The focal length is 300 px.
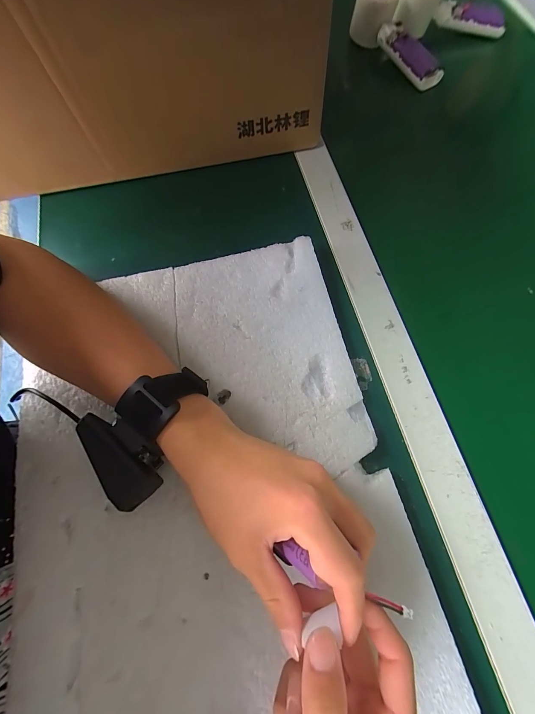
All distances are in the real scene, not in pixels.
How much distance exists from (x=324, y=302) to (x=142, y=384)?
17.2 centimetres

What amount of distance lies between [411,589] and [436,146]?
4.118 ft

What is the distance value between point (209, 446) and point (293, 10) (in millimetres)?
347

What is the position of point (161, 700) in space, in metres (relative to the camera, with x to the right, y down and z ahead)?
(-0.065, 0.213, 0.195)

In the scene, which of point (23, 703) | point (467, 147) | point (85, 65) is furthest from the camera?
point (467, 147)

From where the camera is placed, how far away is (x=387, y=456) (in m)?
0.243

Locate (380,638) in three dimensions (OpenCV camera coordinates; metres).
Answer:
(0.062, 0.152, 0.163)

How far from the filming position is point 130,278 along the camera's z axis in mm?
295

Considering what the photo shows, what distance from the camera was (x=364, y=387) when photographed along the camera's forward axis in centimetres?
26.5

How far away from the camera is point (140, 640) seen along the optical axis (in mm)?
205

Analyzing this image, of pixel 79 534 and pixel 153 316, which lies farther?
pixel 153 316

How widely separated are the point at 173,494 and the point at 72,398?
11.9 cm

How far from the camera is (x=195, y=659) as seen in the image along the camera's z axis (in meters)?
0.201

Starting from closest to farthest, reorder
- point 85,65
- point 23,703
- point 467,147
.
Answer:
point 23,703, point 85,65, point 467,147

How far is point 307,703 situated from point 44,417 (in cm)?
25.5

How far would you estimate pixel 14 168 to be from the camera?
31.3cm

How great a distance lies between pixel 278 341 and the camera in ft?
0.884

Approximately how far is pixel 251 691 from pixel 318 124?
1.639 feet

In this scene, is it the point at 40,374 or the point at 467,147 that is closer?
the point at 40,374

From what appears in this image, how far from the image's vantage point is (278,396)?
10.04 inches

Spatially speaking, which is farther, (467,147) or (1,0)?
(467,147)

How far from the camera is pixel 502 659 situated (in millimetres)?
201

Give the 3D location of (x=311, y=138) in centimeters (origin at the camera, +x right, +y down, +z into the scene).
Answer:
(5.3, -25.8, 34.6)
